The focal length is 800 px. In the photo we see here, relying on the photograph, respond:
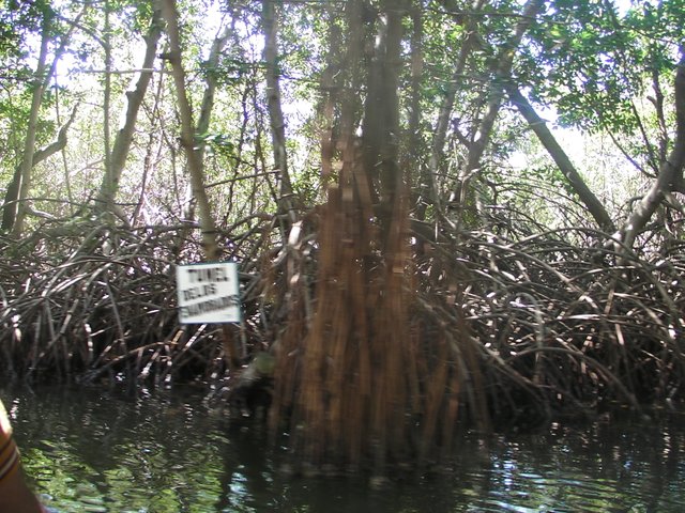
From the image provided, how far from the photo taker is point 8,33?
6.94 metres

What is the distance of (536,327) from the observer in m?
5.21

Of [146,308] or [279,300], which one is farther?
[146,308]

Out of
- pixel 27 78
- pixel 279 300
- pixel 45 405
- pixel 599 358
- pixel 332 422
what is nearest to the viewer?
pixel 332 422

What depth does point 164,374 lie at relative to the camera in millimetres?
5652

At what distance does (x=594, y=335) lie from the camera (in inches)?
223

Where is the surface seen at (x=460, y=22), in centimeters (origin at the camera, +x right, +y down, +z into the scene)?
(80, -158, 544)

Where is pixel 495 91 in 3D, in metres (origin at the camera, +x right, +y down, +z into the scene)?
(1.00, -1.09, 5.29)

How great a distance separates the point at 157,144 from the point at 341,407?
11.7 meters

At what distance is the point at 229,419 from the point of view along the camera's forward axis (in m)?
4.46

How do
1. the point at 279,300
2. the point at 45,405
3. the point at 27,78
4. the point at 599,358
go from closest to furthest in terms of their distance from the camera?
the point at 279,300 → the point at 45,405 → the point at 599,358 → the point at 27,78

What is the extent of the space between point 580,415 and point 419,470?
206 centimetres

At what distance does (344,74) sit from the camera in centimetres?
327

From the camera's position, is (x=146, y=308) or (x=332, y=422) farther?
(x=146, y=308)

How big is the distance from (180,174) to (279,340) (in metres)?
10.9

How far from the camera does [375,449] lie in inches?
130

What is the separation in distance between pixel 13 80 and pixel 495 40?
17.9ft

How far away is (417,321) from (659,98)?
503 centimetres

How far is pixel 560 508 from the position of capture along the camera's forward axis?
321cm

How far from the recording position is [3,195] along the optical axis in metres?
16.1

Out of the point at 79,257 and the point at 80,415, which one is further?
the point at 79,257

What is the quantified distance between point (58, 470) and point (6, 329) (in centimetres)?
299

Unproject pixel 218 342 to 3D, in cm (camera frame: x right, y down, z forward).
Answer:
(-87, 60, 564)
